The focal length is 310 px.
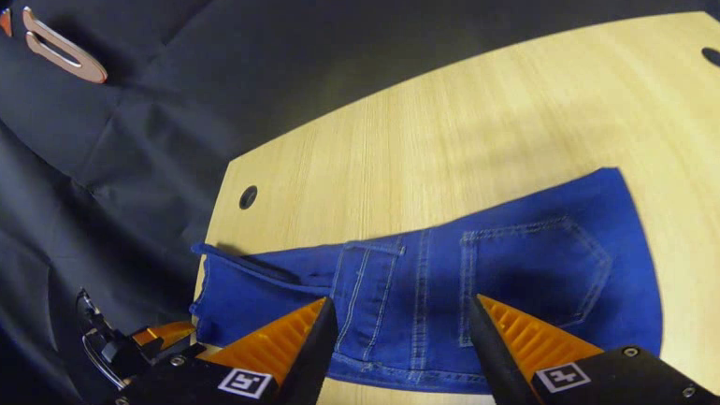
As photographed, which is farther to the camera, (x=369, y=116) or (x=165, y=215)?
(x=165, y=215)

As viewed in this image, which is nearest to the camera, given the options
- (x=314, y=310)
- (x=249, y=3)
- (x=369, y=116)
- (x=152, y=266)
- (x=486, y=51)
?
(x=314, y=310)

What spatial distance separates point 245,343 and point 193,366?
32 millimetres

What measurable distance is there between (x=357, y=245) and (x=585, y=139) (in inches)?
11.54

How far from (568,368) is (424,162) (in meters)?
0.325

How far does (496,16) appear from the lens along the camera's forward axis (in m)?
0.299

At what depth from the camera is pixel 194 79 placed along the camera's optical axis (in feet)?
1.326

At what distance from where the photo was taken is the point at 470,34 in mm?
338

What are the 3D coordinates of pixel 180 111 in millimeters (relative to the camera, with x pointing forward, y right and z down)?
(490, -360, -190)

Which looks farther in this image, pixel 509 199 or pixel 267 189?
pixel 267 189

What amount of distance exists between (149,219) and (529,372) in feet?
3.462

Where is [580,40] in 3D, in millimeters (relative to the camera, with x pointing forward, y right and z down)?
(304, 337, -281)

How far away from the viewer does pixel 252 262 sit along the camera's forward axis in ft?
1.497

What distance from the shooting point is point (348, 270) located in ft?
1.080

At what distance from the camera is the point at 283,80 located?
437 mm

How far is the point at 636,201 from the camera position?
0.193 m

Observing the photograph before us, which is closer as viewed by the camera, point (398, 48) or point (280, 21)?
point (280, 21)

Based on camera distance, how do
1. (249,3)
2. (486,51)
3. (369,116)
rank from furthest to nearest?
(369,116) > (486,51) > (249,3)

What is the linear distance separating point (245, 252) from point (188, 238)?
59.7cm

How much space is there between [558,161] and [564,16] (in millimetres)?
272

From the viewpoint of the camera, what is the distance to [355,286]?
1.025ft

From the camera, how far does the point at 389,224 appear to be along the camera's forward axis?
0.355 meters

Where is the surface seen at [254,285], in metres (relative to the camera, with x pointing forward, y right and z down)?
(0.412, -0.158, 0.141)
